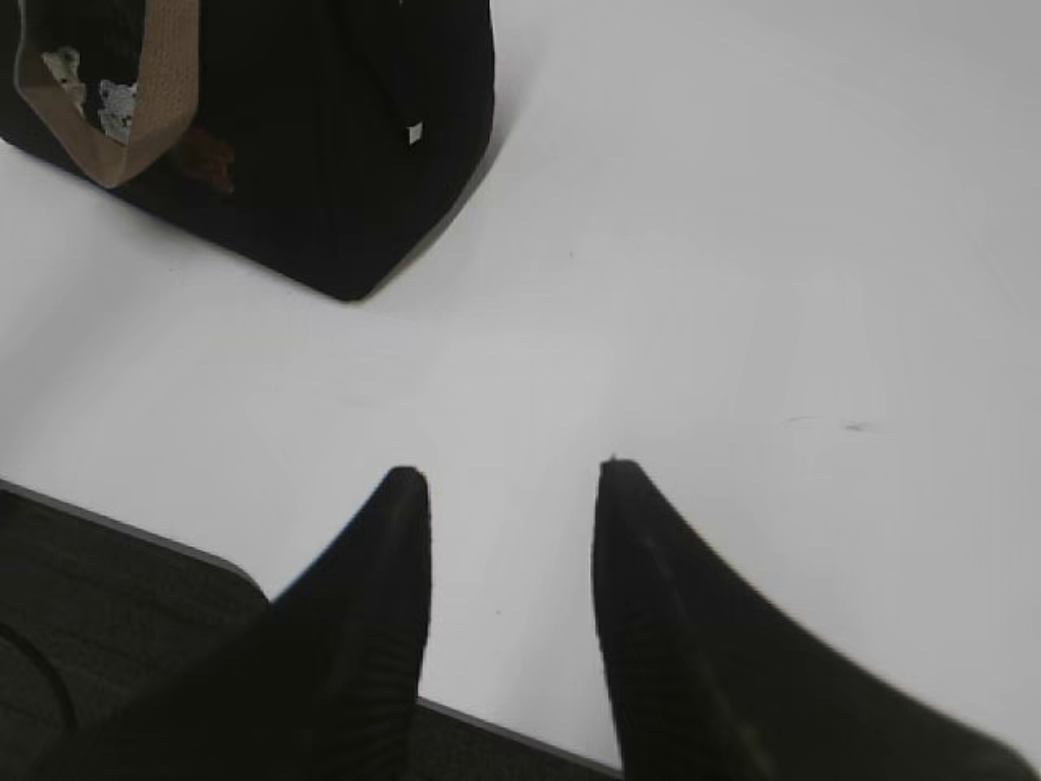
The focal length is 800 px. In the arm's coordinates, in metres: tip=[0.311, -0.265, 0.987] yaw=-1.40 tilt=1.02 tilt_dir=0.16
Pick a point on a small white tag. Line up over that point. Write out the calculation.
Small white tag: pixel (413, 132)
Spot straight below the gripper: (493, 752)
Gap right in the picture ≈ -0.041 m
Gap up in the picture ≈ 0.267 m
Picture right, in the arm's axes = (cos(yaw), sin(yaw)) = (cos(-1.40), sin(-1.40)) = (0.170, -0.985)
Picture up, in the arm's axes = (-sin(yaw), cos(yaw)) = (0.985, 0.170)
Move = gap right * picture right + gap up * picture up = -0.041 * (0.170, -0.985) + 0.267 * (0.985, 0.170) = (0.256, 0.086) m
New position = tip + move = (0.311, -0.265) + (0.256, 0.086) = (0.567, -0.179) m
Distance to move = sqrt(0.256^2 + 0.086^2) = 0.270 m
Lined up already (within 0.02 m)? 0.270 >= 0.02, so no
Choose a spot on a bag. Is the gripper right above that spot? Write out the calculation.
Bag: pixel (326, 130)
Spot straight below the gripper: (493, 752)
Gap right in the picture ≈ -0.078 m
Gap up in the picture ≈ 0.244 m
Picture right, in the arm's axes = (cos(yaw), sin(yaw)) = (cos(-1.40), sin(-1.40)) = (0.170, -0.985)
Picture up, in the arm's axes = (-sin(yaw), cos(yaw)) = (0.985, 0.170)
Move = gap right * picture right + gap up * picture up = -0.078 * (0.170, -0.985) + 0.244 * (0.985, 0.170) = (0.227, 0.118) m
New position = tip + move = (0.311, -0.265) + (0.227, 0.118) = (0.538, -0.147) m
Distance to move = sqrt(0.227^2 + 0.118^2) = 0.256 m
Lined up (within 0.02 m)? 0.256 >= 0.02, so no
